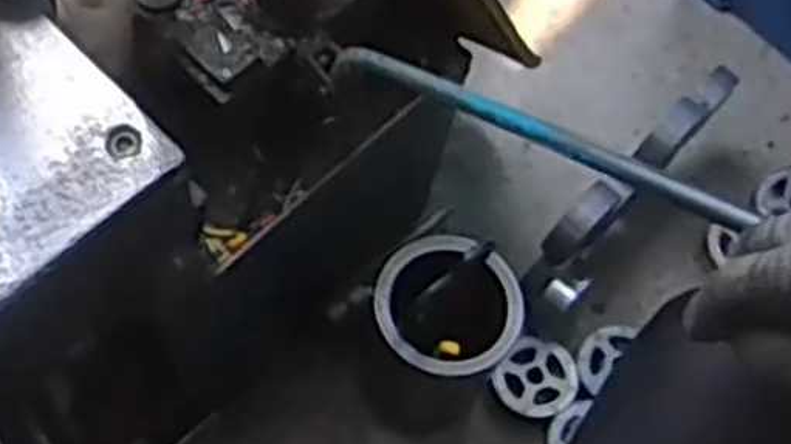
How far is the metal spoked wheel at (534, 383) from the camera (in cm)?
102.3
